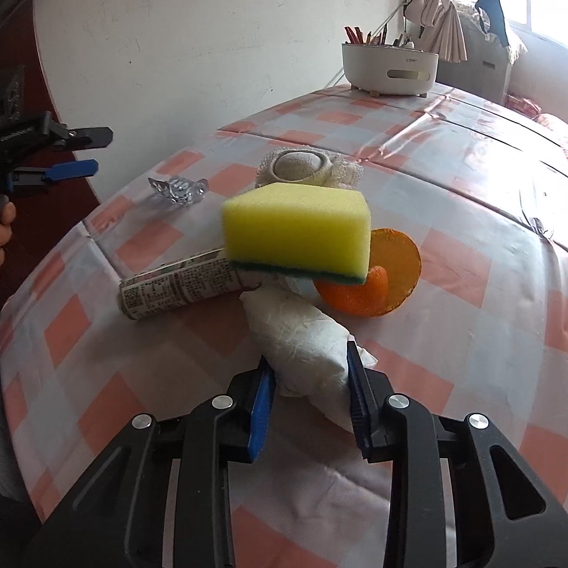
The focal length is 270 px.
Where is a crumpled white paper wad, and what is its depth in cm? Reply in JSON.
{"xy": [300, 332], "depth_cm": 10.0}
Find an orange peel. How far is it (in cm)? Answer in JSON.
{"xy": [377, 280], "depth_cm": 13.1}
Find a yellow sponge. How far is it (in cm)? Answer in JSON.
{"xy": [298, 230], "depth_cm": 9.6}
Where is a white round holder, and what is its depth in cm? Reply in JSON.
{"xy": [388, 72], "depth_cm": 39.3}
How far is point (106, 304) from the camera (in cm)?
17.2
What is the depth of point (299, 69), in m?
0.64
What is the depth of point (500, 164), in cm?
27.0
